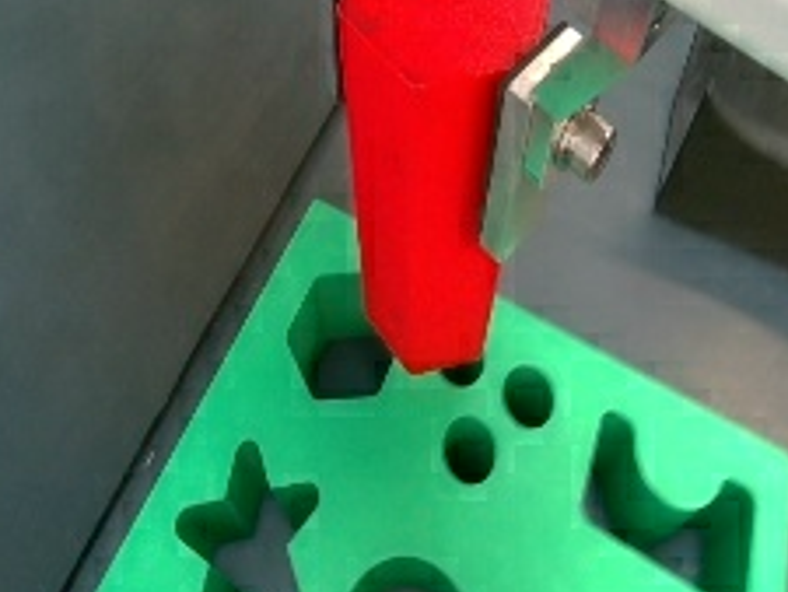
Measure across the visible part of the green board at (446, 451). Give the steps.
True size ~ 24.9 cm
Edges: (176, 451), (782, 451)
Apparent size = 782 - 176 = 606 px
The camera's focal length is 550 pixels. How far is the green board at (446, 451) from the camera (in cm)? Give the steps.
Distance from the camera = focal length * true size / apparent size = 550 * 24.9 / 606 = 22.6 cm
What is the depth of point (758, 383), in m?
0.286
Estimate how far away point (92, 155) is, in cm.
26.7
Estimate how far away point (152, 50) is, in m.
0.290
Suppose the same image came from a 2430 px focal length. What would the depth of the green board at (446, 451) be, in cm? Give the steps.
Distance from the camera = focal length * true size / apparent size = 2430 * 24.9 / 606 = 99.8 cm
